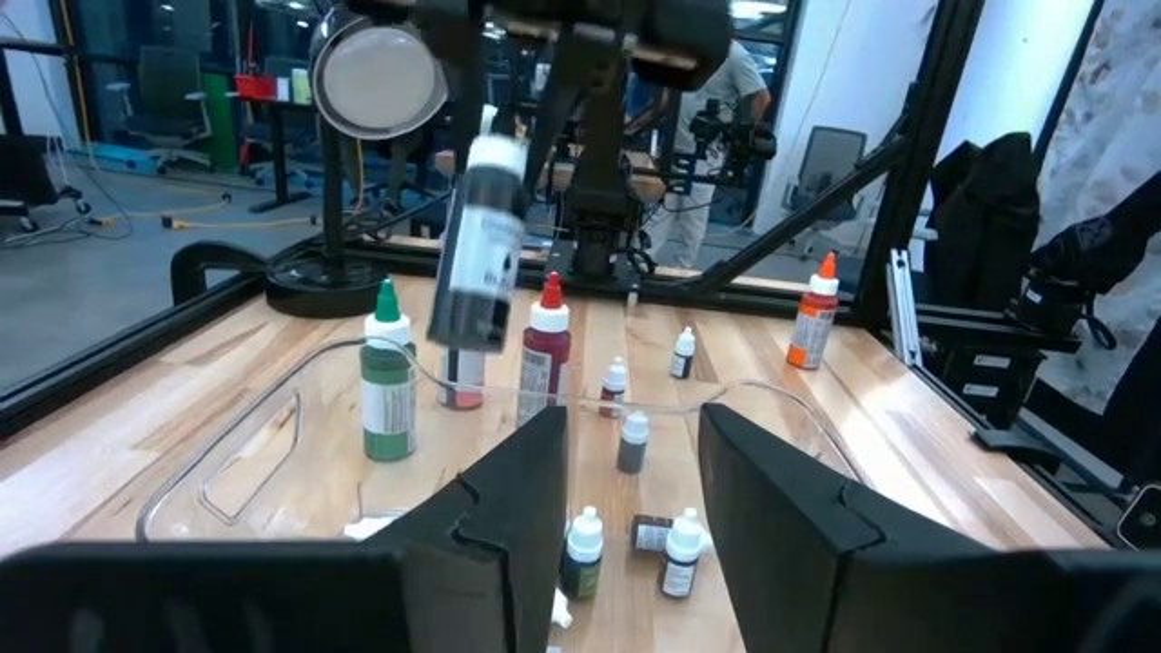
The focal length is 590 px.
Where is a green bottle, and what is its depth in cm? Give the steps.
Pixel: (389, 374)
Edges: (389, 278), (389, 461)
Size in the image = 461 - 278 = 183 px
Physical size ≈ 12.3 cm
Distance from the camera = focal length × physical size / size in the image = 590 × 12.3 / 183 = 39.7 cm
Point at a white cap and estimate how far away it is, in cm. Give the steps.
Pixel: (586, 543)
Edges: (584, 508), (584, 561)
Size in the image = 561 - 508 = 53 px
Physical size ≈ 2.6 cm
Distance from the camera = focal length × physical size / size in the image = 590 × 2.6 / 53 = 28.9 cm
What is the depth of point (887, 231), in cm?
75.1
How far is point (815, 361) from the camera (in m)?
0.629
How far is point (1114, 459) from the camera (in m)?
2.429
